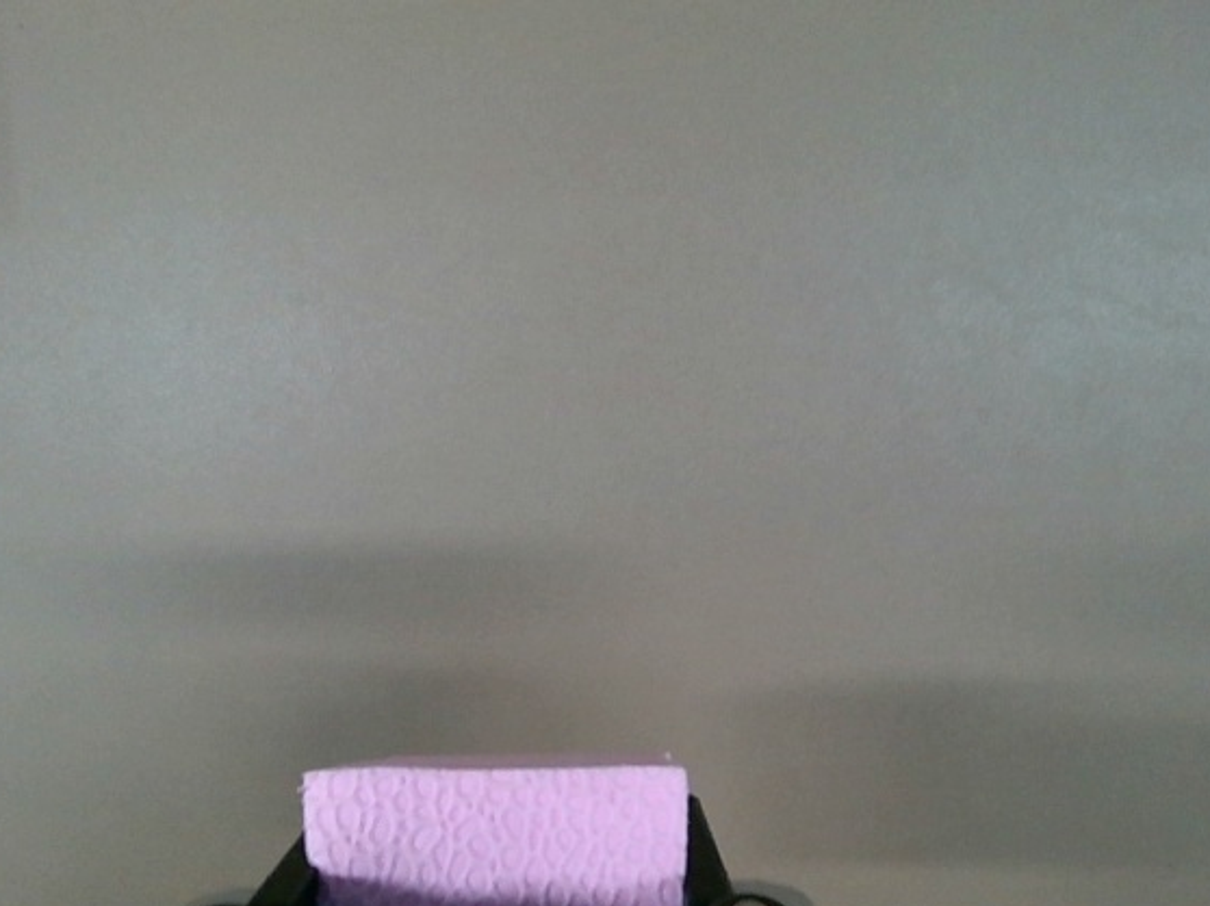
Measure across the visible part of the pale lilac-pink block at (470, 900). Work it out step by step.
Actual size ≈ 5.4 cm
Edge pixels: (322, 900), (681, 900)
Apparent size = 681 - 322 = 359 px
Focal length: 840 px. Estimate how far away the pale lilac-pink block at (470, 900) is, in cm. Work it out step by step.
Depth = focal length · actual size / apparent size = 840 · 5.4 / 359 = 12.6 cm
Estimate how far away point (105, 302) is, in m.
0.346
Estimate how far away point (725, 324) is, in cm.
30.2
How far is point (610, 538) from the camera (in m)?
0.317
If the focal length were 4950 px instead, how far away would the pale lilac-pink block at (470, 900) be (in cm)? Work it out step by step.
Depth = focal length · actual size / apparent size = 4950 · 5.4 / 359 = 74.5 cm
